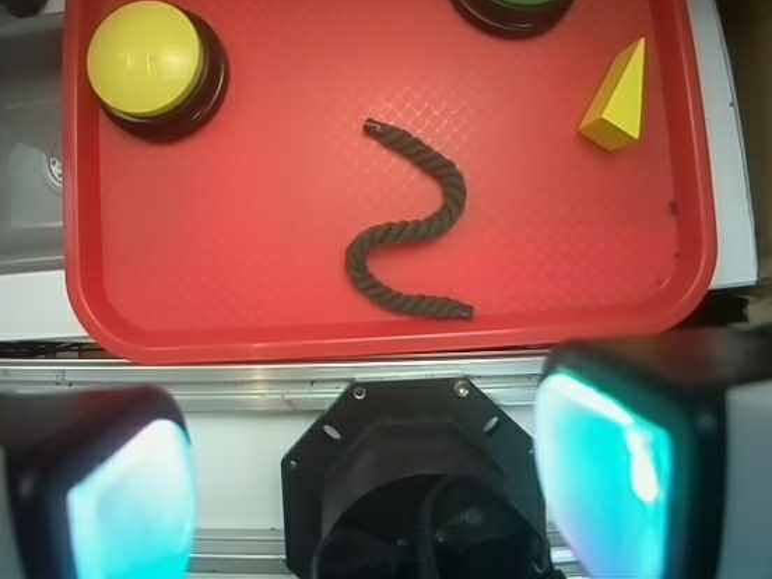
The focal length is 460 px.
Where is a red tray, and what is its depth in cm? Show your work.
Pixel: (388, 334)
Endpoints: (63, 137), (702, 129)
Size in pixels = √((702 - 63)² + (137 - 129)²) = 639 px
Real size ≈ 41.1 cm
Depth = focal length × real size / size in pixels = 460 × 41.1 / 639 = 29.6 cm
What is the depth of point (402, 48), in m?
0.295
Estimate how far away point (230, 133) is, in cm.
29.0
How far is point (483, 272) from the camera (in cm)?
29.1
